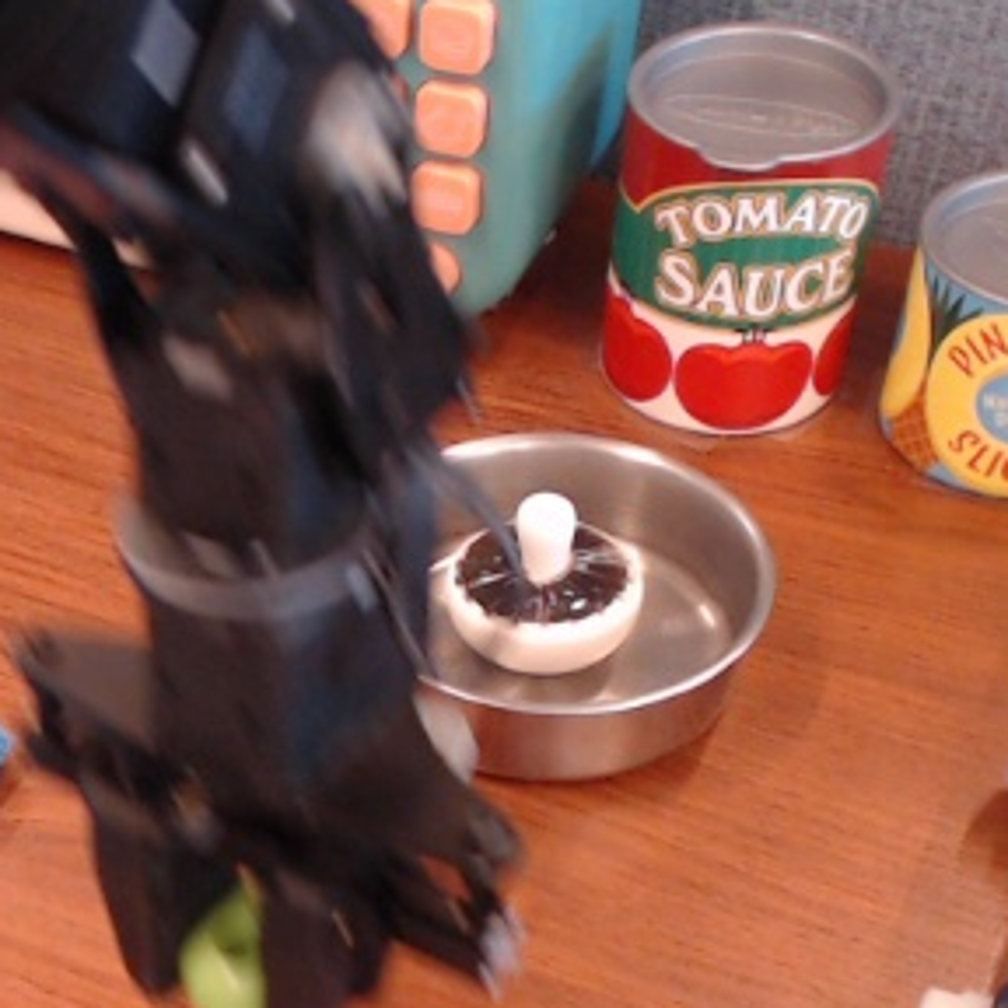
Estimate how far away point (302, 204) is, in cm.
26.9
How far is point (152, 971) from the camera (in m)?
0.395
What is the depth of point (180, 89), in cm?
25.1
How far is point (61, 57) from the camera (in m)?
0.209
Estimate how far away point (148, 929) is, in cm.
38.6
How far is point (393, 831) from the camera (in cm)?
34.2
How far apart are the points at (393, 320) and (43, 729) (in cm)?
11.9
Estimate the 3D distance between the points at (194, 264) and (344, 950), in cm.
12.4
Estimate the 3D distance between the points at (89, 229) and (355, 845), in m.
0.112
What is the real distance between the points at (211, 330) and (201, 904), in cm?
12.7
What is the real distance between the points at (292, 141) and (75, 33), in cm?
5.8
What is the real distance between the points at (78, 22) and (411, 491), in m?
0.142
